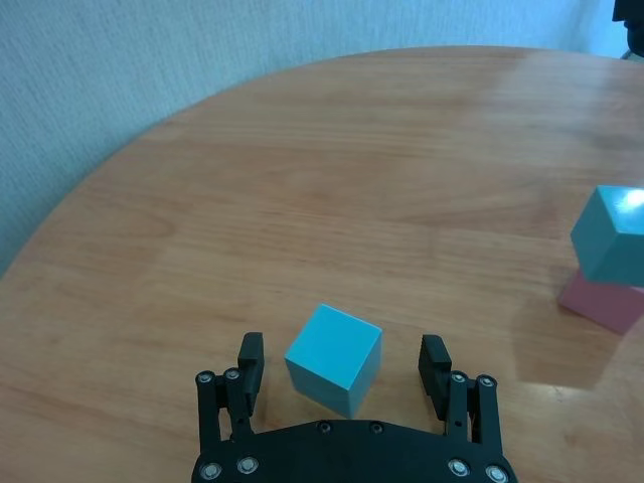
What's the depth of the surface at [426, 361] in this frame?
approximately 16.7 cm
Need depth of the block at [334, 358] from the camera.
approximately 15.6 cm
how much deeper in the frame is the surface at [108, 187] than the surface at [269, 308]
approximately 9.8 cm
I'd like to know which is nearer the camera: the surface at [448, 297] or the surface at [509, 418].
the surface at [509, 418]
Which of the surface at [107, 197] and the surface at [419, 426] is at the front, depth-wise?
the surface at [419, 426]
